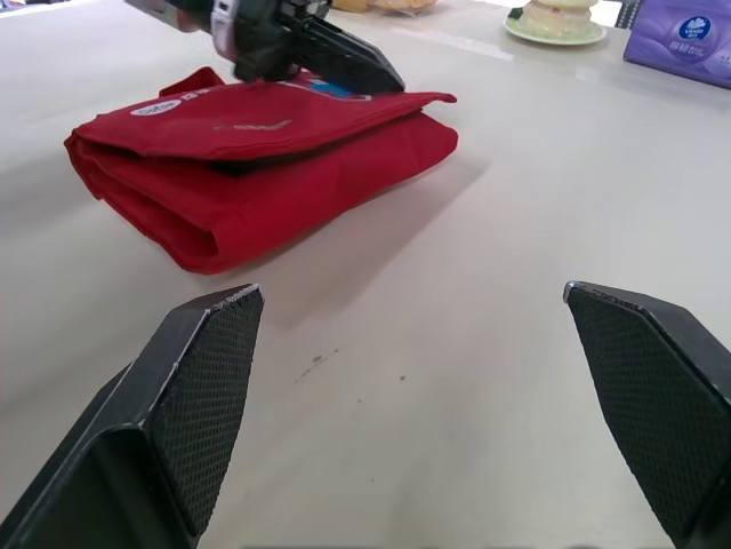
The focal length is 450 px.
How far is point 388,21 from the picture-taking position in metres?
0.561

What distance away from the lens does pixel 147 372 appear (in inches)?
2.52

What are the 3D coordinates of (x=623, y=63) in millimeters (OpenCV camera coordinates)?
(267, -223, 460)

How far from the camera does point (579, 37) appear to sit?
0.479 m

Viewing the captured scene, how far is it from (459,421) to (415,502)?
3.3 centimetres

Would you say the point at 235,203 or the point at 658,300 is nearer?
the point at 658,300

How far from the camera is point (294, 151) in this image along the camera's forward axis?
0.678ft

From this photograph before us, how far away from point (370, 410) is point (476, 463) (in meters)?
0.042

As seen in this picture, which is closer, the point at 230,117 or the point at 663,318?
the point at 663,318

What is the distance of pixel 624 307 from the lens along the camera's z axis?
0.263 feet

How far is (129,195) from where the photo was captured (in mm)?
226

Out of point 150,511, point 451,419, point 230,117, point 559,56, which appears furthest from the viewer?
point 559,56

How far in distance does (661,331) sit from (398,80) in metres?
0.244

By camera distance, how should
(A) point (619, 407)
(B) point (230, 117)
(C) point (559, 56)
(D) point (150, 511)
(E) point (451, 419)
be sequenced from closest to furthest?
(D) point (150, 511) < (A) point (619, 407) < (E) point (451, 419) < (B) point (230, 117) < (C) point (559, 56)

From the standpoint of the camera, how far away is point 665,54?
435mm

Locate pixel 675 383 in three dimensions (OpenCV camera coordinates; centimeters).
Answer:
(4.6, 1.6, 6.6)

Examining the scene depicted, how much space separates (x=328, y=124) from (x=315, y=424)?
0.142 meters

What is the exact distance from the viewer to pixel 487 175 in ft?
0.945

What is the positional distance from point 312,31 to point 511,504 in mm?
261

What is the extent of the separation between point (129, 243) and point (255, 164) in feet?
0.307

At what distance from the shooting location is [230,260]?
0.189 meters

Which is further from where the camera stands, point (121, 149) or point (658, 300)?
point (121, 149)

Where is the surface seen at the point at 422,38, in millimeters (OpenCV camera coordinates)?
(63, -276, 513)
